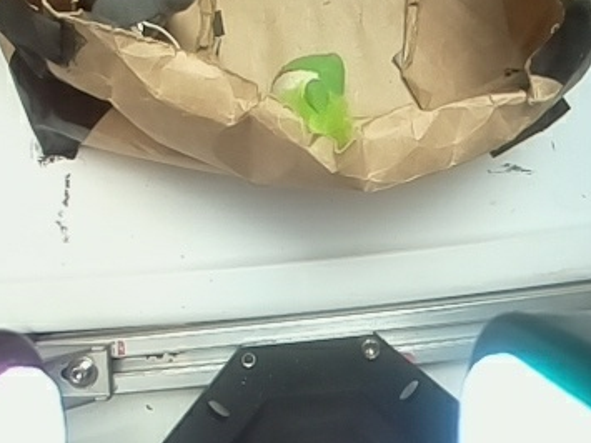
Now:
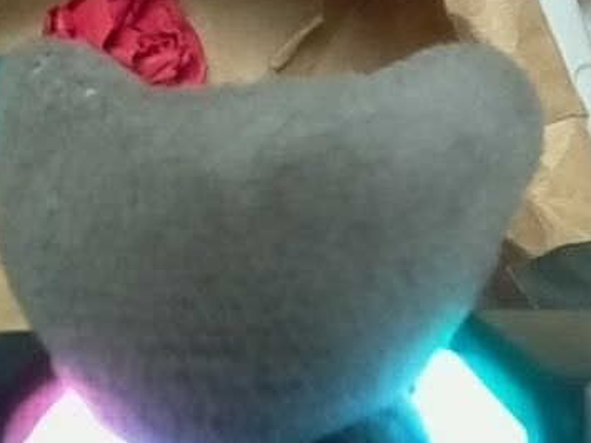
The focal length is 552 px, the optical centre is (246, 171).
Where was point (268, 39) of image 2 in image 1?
out of view
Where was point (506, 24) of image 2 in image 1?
out of view
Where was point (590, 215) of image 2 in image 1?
out of view
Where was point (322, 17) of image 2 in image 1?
out of view
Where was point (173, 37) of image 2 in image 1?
out of view
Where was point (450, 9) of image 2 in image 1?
out of view
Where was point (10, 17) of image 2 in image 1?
out of view
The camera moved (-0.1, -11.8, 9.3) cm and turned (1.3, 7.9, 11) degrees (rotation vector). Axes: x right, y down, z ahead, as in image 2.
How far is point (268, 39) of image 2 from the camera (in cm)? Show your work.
In image 1: out of view, so can't triangulate
Depth ~ 21.2 cm
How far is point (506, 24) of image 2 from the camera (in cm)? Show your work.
In image 1: out of view, so can't triangulate
Depth ~ 10.6 cm
